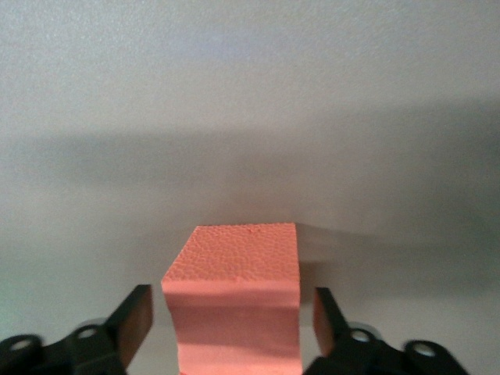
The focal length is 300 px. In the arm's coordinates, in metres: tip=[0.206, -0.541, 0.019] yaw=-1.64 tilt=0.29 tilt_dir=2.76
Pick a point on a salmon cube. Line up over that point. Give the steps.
Salmon cube: pixel (235, 301)
Where the gripper would land: (233, 305)
Gap right in the image ≈ 0.006 m
Gap up in the image ≈ 0.028 m
Image right, in the arm's axes = (cos(yaw), sin(yaw)) = (cos(-1.64), sin(-1.64)) = (-0.069, -0.998)
Image up, in the arm's axes = (-sin(yaw), cos(yaw)) = (0.998, -0.069)
Move = gap right * image right + gap up * image up = 0.006 * (-0.069, -0.998) + 0.028 * (0.998, -0.069) = (0.028, -0.008) m
Goal = tip + move = (0.206, -0.541) + (0.028, -0.008) = (0.234, -0.549) m
Length of the move = sqrt(0.028^2 + (-0.008)^2) = 0.029 m
Lined up to begin with (within 0.02 m)? 0.029 >= 0.02, so no
